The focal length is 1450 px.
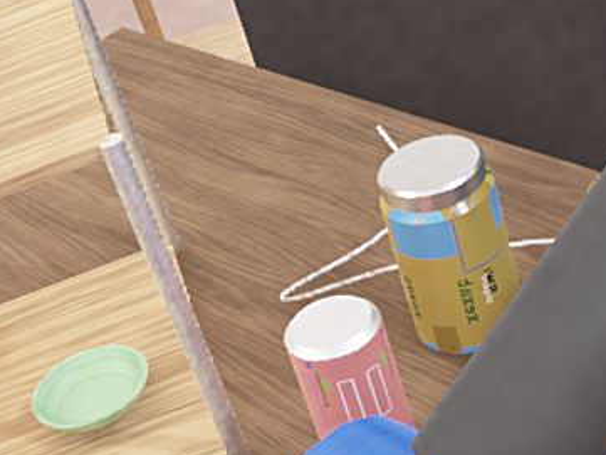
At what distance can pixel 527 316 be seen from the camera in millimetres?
643

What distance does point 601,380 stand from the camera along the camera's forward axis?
24.66 inches

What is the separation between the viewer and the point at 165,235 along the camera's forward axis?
1129 millimetres

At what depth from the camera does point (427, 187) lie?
873 mm

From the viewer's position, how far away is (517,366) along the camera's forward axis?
63.2 centimetres
